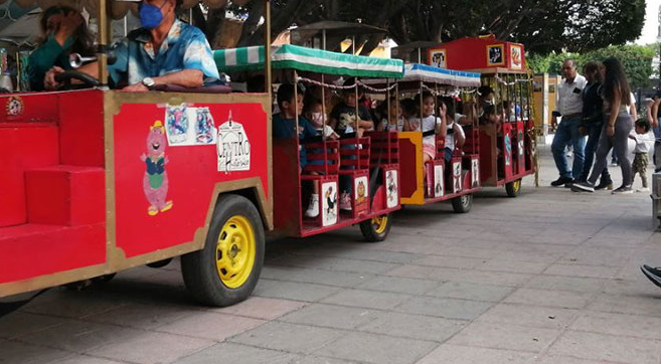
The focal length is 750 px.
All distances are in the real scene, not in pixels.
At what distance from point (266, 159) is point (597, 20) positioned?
86.1 ft

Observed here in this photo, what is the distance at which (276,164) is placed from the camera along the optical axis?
6886mm

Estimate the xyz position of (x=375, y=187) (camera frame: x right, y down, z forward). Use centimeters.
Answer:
(48, 6, 806)

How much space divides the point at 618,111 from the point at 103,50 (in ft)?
29.2

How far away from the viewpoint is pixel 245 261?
18.9 ft

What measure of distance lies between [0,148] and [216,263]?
6.37 ft

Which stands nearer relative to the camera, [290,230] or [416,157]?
[290,230]

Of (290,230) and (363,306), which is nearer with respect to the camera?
(363,306)

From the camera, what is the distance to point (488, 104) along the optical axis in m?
11.3

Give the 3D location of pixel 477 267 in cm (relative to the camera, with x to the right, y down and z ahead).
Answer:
(133, 78, 691)

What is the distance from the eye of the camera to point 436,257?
24.3ft

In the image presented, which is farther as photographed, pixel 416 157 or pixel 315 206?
pixel 416 157

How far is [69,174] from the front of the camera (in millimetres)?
4046

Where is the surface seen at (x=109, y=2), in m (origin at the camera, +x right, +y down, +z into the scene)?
(-1.79, -1.45, 5.89)

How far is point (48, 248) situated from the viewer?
3907mm

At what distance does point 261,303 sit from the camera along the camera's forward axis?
5.71 meters

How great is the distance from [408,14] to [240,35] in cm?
1059

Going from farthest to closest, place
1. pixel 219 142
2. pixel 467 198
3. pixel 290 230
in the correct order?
pixel 467 198, pixel 290 230, pixel 219 142

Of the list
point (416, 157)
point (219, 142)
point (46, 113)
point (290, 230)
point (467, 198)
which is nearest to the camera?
point (46, 113)

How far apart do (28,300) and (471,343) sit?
2.83 meters

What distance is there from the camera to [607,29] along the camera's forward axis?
29.3 metres

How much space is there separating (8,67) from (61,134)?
232cm

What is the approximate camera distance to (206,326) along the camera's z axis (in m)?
5.08
